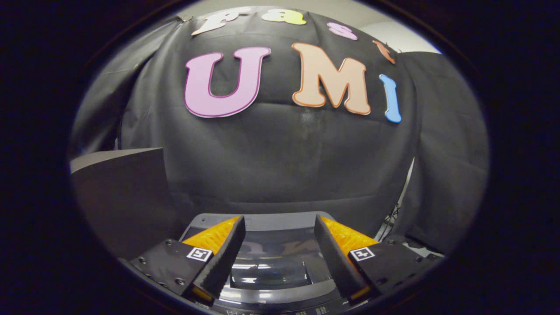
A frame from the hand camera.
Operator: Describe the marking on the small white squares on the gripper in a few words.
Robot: Black-and-white square tag pattern
Operator: depth of the black cloth wall at x=280, y=166
Give it in inches. Answer in a sentence.
Robot: That's 18.2 inches.
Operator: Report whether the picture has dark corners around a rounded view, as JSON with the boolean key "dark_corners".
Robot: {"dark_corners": true}
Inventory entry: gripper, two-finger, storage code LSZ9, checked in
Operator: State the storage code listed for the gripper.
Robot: The gripper's storage code is LSZ9.
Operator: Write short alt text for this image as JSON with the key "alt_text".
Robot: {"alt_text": "Fisheye view of two gripper fingers in front of a black cloth backdrop with colourful letters on it"}
